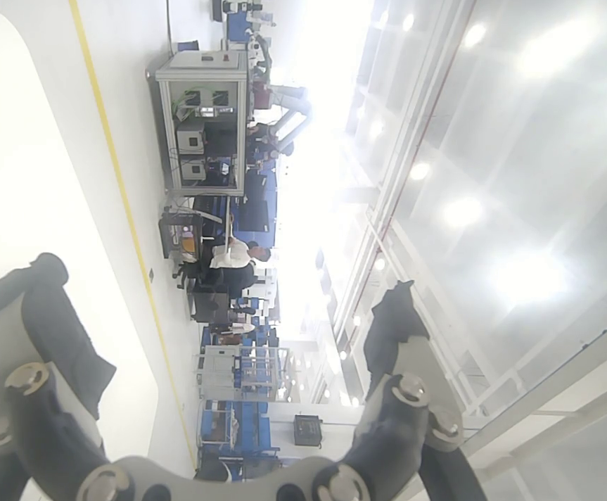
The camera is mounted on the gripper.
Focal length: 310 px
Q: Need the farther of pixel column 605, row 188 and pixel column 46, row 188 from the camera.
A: pixel column 605, row 188
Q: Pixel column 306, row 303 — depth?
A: around 7.42 metres
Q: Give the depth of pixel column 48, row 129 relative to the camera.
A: around 0.37 metres
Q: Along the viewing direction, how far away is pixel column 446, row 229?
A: around 5.32 metres
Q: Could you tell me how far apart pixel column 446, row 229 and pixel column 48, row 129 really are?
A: around 5.48 metres
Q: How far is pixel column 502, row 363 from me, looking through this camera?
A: around 4.06 metres
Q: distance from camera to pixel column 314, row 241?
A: around 7.25 metres
